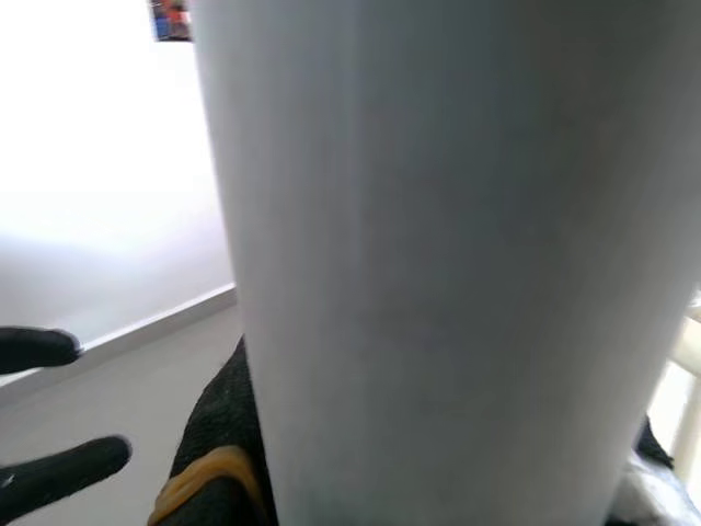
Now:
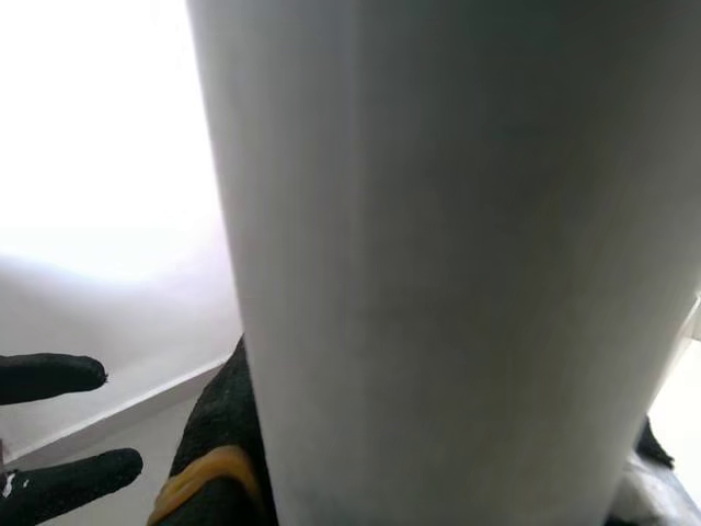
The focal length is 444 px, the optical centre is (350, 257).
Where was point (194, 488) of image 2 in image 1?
on the gripper
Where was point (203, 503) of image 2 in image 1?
on the gripper
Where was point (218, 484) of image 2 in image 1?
on the gripper
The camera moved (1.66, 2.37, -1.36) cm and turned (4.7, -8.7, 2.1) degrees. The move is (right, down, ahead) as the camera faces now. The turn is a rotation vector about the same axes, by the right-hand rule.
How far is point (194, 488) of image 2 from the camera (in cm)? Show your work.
Same point in image 1: it moves with the camera, so can't triangulate
Estimated depth ≈ 6.0 cm
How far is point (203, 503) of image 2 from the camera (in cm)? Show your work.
Same point in image 1: it moves with the camera, so can't triangulate
Estimated depth ≈ 6.0 cm
